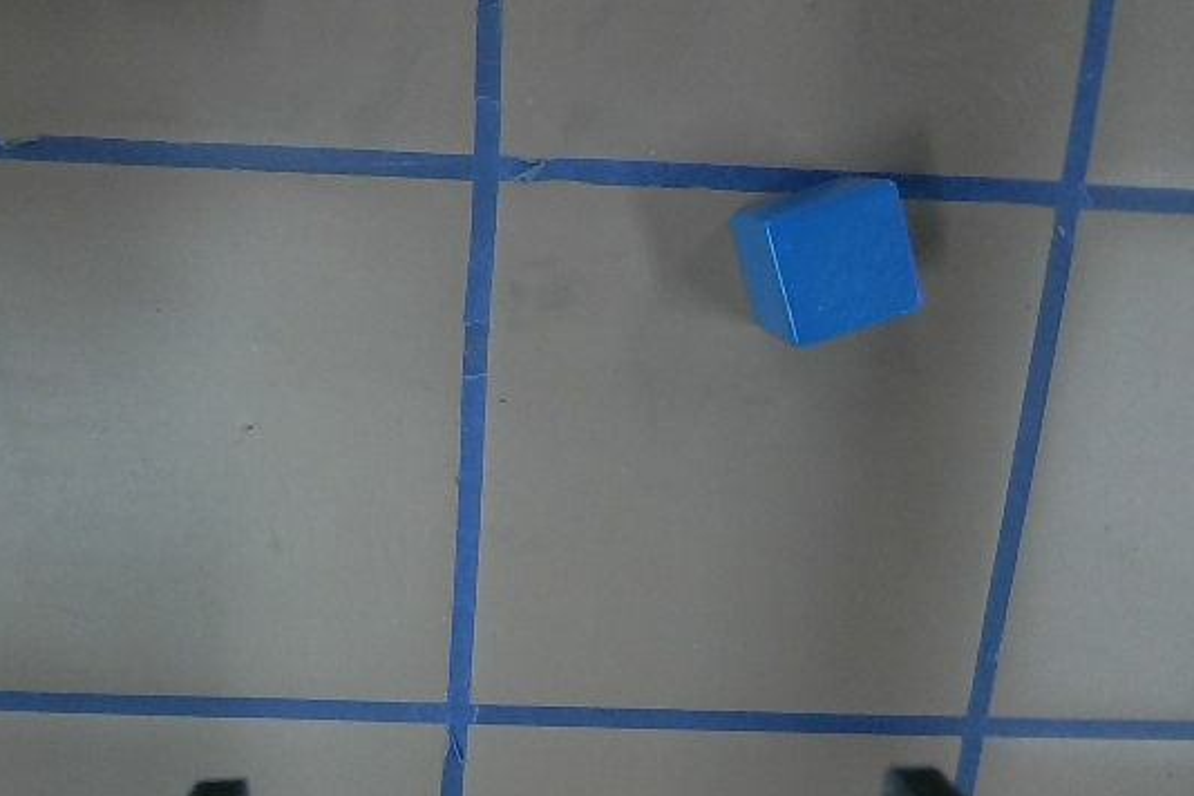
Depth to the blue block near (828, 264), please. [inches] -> 14.7in
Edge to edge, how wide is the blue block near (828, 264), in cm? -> 6.1cm
